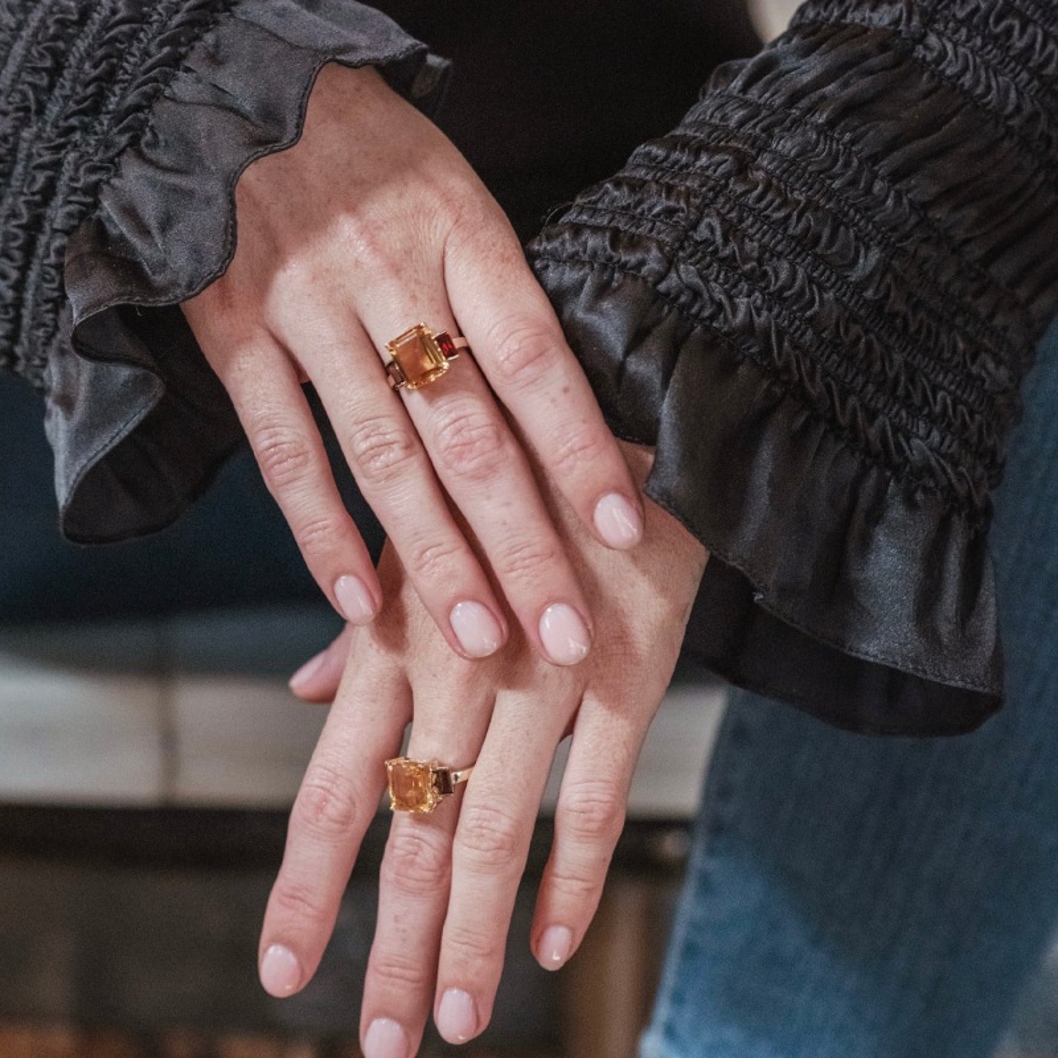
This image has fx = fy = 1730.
Find the true width of the octagon cut gemstone located at (418, 356).
approx. 1.1 centimetres

What distance is the gold ring located at (421, 783) from the camera at?
approx. 42.6 centimetres

How far would I have to move to get from the gold ring located at (421, 783) to the octagon cut gemstone located at (418, 356) in a straight line?
approx. 10.4 centimetres

